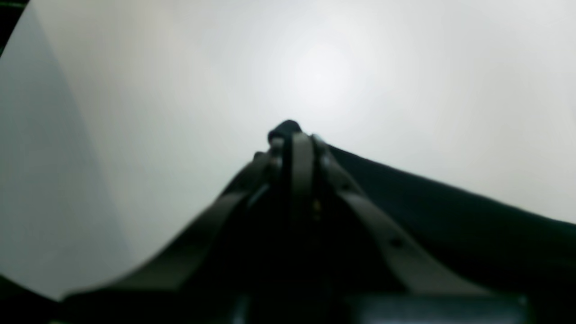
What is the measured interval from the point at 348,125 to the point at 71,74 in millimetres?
216

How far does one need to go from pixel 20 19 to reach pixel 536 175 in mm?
450

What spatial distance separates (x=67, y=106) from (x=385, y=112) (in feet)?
0.81

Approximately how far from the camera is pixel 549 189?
0.22m

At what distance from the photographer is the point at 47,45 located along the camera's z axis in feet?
0.59

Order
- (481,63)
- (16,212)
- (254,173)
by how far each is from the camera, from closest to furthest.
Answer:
1. (254,173)
2. (16,212)
3. (481,63)

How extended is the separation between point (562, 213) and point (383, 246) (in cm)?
27.5

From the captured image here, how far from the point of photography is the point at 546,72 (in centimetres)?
23.8

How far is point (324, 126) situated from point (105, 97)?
168 mm

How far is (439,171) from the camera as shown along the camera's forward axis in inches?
8.29

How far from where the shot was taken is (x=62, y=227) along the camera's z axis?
0.546 ft

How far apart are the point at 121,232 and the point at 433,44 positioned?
0.30 metres

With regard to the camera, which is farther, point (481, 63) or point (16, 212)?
point (481, 63)

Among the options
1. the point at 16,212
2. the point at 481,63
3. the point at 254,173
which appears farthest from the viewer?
the point at 481,63

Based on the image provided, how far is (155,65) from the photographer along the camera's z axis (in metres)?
0.19

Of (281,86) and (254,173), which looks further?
(281,86)

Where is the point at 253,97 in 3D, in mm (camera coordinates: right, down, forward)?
(-32, -53, 196)

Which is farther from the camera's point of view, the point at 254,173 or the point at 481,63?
the point at 481,63

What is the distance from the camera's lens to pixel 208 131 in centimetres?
18.8

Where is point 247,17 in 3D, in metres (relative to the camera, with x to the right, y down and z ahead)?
(-0.038, -0.124, 0.204)

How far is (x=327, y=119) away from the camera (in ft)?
0.66

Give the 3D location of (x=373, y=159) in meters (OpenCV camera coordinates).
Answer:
(0.067, -0.004, 0.203)

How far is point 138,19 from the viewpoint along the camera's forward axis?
19.2 cm
